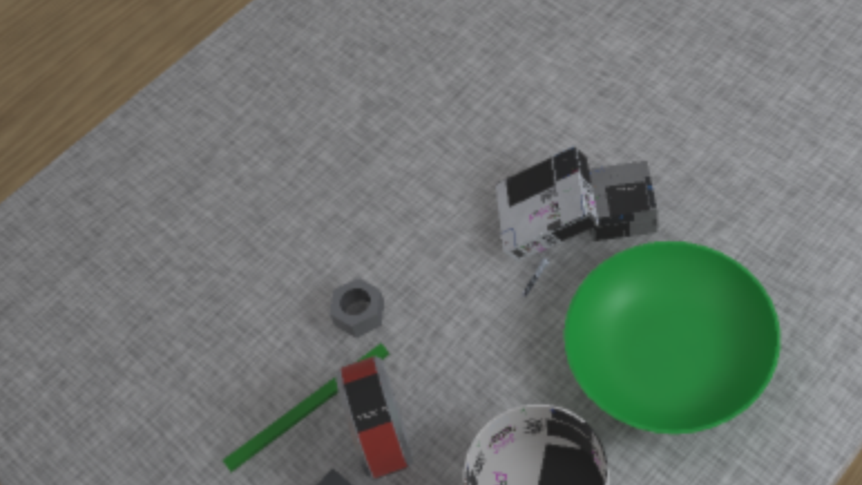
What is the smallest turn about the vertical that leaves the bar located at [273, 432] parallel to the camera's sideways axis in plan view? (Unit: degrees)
37°.
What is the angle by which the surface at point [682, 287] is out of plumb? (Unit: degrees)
58°.
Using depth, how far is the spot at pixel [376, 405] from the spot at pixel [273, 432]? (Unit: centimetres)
12.3 centimeters.
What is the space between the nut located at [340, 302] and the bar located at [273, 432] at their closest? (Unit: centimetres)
1.7 centimeters.
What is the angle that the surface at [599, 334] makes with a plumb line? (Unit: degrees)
56°.
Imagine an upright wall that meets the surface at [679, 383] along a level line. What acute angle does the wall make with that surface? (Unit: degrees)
90°.
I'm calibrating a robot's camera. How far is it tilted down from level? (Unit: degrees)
57°.
